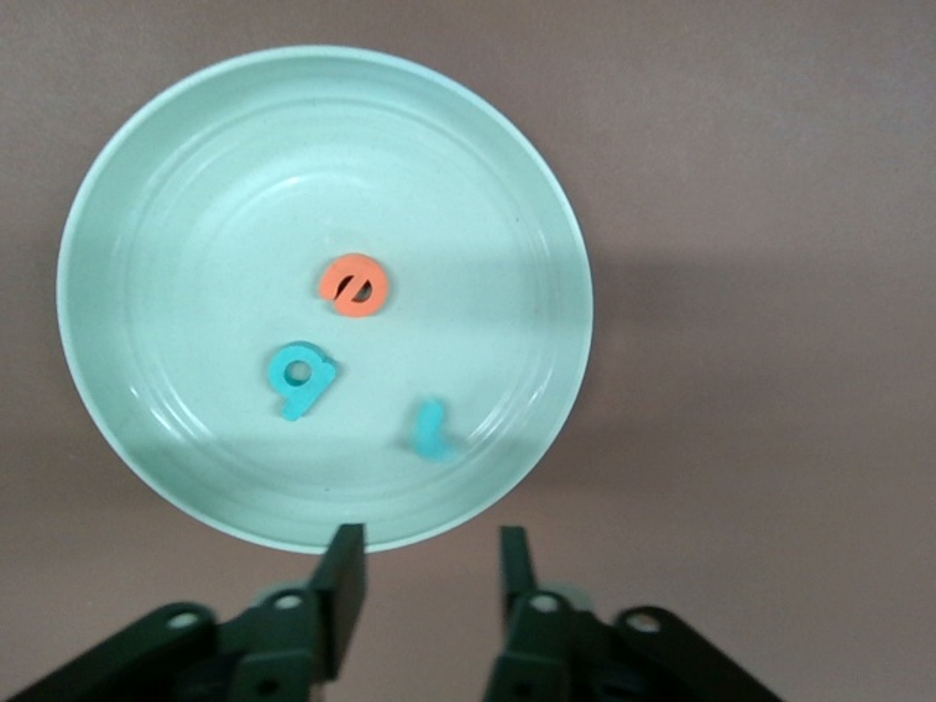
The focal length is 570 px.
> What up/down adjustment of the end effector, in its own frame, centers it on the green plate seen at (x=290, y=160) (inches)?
Move the gripper 5.0in up.
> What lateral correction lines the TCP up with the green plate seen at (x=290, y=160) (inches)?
It comes to 2.3in left.
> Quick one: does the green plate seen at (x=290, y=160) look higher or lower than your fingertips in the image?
In the image, the green plate seen at (x=290, y=160) appears higher than the fingertips.
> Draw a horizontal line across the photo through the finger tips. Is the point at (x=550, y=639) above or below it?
In the photo, the point at (x=550, y=639) is below the finger tips.
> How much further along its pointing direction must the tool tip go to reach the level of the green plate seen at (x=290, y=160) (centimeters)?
Roughly 6.5cm.
